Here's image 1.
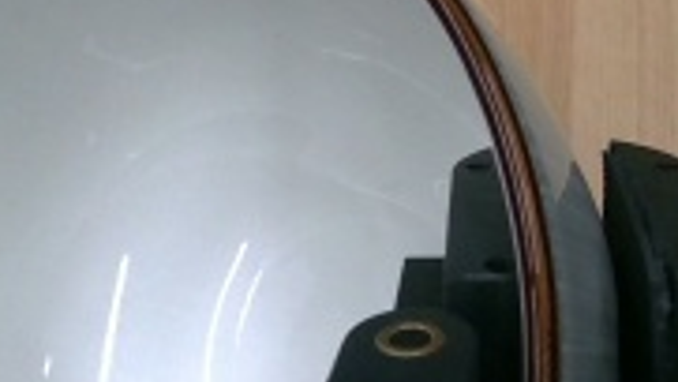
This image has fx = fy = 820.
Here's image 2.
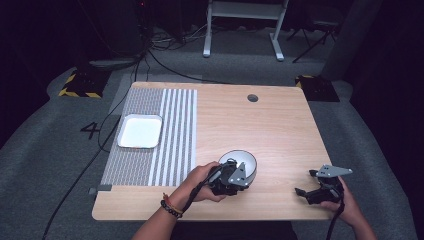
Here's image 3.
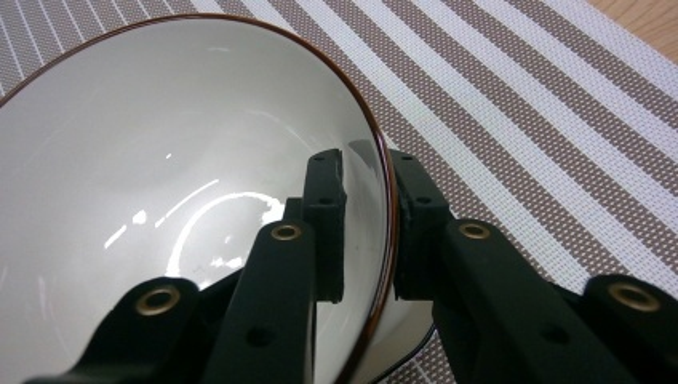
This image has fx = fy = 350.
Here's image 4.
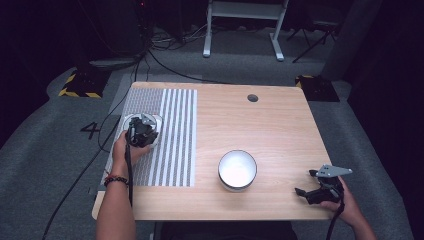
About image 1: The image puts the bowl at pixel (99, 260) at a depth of 7.7 in.
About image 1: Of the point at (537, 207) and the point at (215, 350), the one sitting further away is the point at (215, 350).
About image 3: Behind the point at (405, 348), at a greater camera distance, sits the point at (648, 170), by 0.8 in.
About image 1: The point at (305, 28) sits 6.3 in from the camera.
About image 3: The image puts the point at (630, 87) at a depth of 5.8 in.
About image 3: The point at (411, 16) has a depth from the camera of 7.0 in.
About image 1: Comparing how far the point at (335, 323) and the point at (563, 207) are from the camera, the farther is the point at (335, 323).
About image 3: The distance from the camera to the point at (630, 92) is 5.8 in.
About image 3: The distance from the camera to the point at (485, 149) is 5.8 in.
